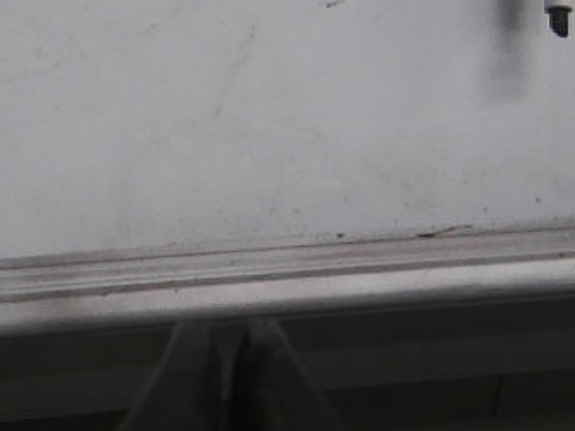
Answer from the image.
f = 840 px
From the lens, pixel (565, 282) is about 230 millimeters away.
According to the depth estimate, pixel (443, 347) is 235 millimeters from the camera.
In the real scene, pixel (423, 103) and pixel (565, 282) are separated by 60 millimeters, point to point.
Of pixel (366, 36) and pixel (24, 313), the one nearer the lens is pixel (24, 313).
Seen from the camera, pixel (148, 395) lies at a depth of 91 millimeters.
